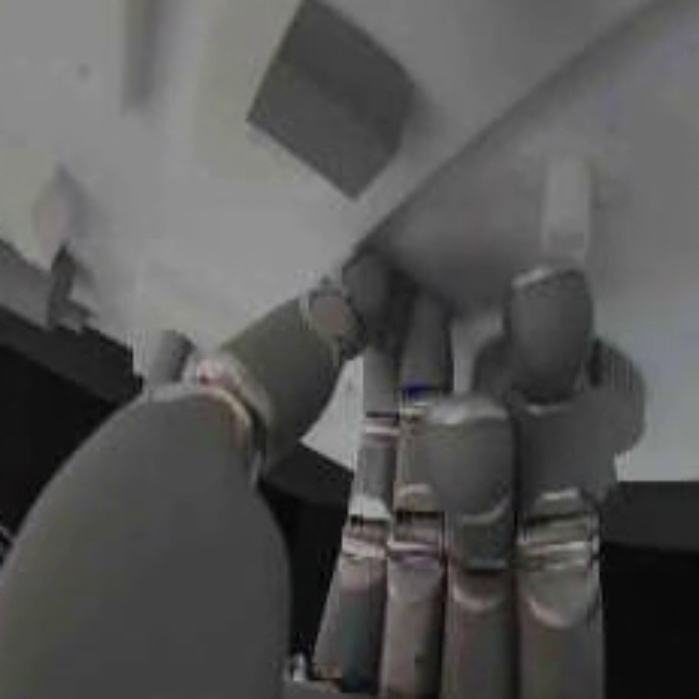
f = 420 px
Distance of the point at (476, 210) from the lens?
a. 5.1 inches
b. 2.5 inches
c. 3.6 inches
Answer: c. 3.6 inches
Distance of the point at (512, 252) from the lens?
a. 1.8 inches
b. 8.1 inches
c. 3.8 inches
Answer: c. 3.8 inches
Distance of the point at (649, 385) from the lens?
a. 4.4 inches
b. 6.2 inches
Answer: a. 4.4 inches
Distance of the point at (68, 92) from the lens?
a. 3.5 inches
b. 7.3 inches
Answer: a. 3.5 inches
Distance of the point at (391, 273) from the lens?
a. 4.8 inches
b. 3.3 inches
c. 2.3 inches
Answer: a. 4.8 inches
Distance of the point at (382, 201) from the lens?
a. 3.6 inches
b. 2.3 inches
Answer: a. 3.6 inches
